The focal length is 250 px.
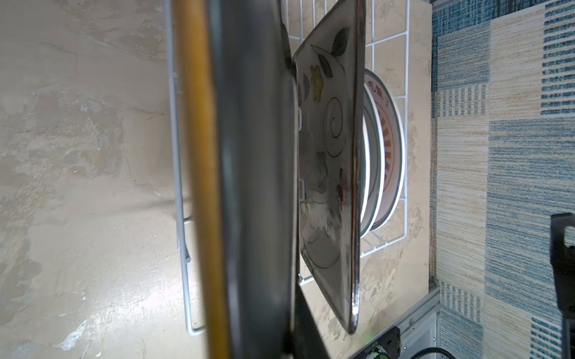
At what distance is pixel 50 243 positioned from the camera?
0.23 metres

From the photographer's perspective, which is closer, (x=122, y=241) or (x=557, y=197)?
(x=122, y=241)

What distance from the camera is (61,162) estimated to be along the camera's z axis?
0.750ft

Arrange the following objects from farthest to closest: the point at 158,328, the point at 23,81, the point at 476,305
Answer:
1. the point at 476,305
2. the point at 158,328
3. the point at 23,81

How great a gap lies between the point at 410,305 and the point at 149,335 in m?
0.61

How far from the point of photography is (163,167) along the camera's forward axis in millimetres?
285

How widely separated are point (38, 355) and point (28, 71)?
0.26m

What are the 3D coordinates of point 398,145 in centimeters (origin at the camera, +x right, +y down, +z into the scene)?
(10.6, -3.2, 24.2)

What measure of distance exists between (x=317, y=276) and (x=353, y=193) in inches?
4.39

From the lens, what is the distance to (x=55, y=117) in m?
0.22

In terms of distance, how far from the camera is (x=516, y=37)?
0.54 meters

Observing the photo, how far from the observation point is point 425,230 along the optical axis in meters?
0.68

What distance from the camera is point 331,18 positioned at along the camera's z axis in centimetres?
17.2

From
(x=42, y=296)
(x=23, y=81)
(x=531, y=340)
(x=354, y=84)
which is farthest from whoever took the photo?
(x=531, y=340)

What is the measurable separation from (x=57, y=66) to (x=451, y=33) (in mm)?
801

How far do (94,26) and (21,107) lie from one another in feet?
0.33

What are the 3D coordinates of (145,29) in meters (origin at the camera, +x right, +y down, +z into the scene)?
(-0.161, -0.160, 0.254)

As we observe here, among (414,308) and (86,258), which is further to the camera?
(414,308)

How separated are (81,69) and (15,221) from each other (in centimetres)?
14.9

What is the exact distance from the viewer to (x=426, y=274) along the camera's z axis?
708mm

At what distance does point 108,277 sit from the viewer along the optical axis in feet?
0.88

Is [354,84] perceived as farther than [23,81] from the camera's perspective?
No

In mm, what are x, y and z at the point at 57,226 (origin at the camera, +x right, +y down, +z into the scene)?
(-230, 43, 234)
